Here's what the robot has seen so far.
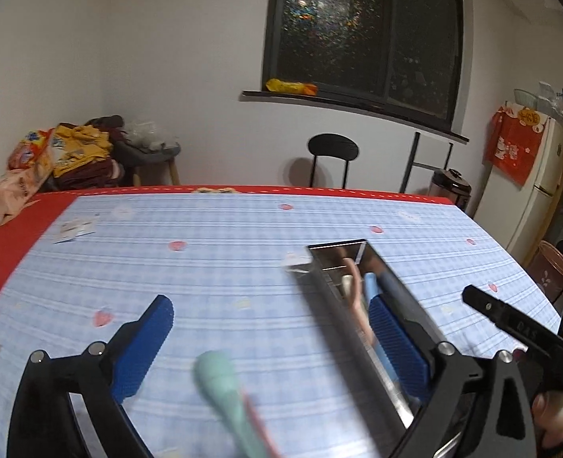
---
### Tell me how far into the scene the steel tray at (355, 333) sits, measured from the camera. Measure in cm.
21.3

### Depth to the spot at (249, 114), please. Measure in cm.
112.0

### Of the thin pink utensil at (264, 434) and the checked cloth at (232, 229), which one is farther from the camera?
checked cloth

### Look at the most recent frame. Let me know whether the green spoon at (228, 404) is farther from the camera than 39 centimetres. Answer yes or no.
No

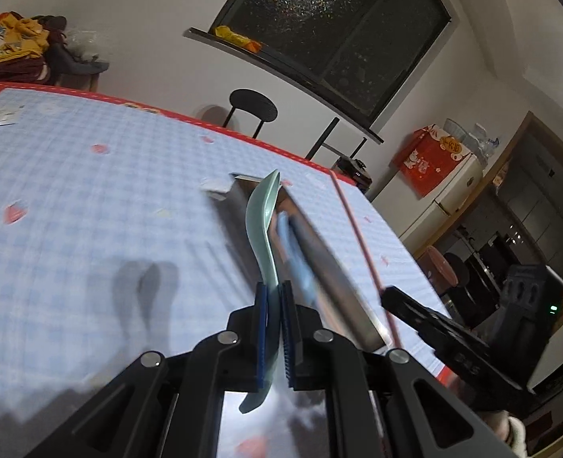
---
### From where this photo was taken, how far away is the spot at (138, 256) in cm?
19.7

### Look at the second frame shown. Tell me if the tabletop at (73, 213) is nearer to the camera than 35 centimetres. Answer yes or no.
Yes

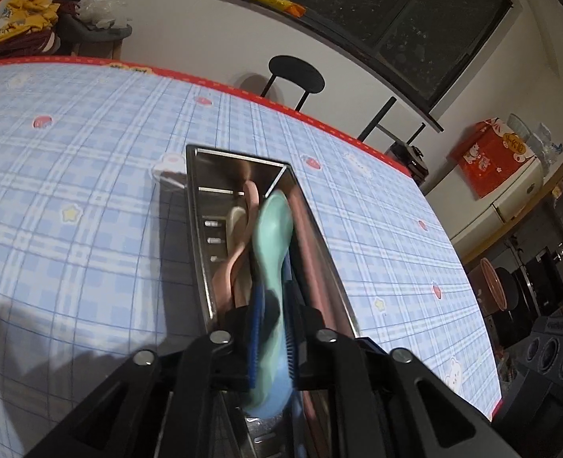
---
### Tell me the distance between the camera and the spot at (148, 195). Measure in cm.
17.6

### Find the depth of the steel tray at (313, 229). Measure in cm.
18.5

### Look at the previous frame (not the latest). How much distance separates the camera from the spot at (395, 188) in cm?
190.7

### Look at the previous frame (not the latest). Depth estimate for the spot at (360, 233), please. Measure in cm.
53.6

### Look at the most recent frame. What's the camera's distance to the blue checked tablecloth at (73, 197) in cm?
13.6

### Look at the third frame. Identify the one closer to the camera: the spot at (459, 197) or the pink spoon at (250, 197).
pink spoon at (250, 197)

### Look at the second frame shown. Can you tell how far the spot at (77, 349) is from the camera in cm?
10.9

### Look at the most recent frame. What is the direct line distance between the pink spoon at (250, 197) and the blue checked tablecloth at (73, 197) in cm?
14.6

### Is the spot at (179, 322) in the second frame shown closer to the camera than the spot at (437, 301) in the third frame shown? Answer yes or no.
Yes

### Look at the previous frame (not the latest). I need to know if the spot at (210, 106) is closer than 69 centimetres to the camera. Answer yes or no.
No

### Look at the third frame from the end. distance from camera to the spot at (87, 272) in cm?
26.9

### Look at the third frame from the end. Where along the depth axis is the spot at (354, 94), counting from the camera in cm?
123.5

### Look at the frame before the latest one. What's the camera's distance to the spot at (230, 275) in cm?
24.8

